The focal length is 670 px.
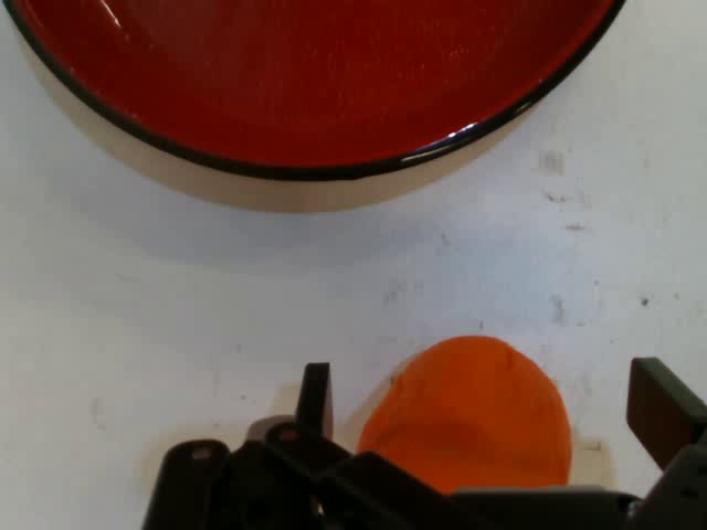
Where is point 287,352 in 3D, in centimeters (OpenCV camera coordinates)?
(-2.5, 3.4, 25.4)

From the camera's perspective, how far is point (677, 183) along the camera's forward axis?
25.5 cm

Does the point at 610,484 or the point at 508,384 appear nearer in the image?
the point at 508,384

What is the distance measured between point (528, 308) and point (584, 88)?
89mm

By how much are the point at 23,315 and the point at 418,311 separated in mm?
152

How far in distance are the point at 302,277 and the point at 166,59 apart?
103 mm

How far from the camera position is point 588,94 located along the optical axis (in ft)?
0.858

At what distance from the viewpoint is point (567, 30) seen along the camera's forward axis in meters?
0.238

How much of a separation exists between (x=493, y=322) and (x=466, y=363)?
0.140ft

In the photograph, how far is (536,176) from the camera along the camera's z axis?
0.848ft

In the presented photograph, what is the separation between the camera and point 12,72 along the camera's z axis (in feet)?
0.898

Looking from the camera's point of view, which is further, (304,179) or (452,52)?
(452,52)

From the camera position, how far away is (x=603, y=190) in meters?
0.256

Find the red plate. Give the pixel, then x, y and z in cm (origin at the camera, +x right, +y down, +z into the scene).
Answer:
(331, 171), at (-0.8, -3.2, 22.9)

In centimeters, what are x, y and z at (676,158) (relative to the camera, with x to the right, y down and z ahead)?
(12.2, -4.0, 25.6)

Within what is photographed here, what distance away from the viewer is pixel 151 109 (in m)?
0.249

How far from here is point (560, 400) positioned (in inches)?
9.10
